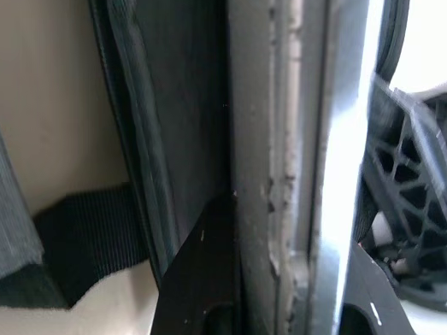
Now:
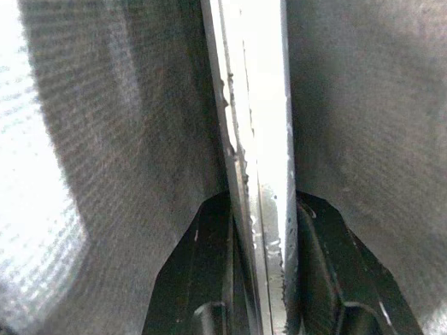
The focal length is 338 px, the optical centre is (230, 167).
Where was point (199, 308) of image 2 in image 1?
moved
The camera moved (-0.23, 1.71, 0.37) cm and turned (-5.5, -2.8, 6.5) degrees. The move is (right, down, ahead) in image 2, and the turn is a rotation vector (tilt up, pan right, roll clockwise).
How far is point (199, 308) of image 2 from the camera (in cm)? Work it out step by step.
Match in image 1: it moved, so can't triangulate
Depth: about 5.9 cm
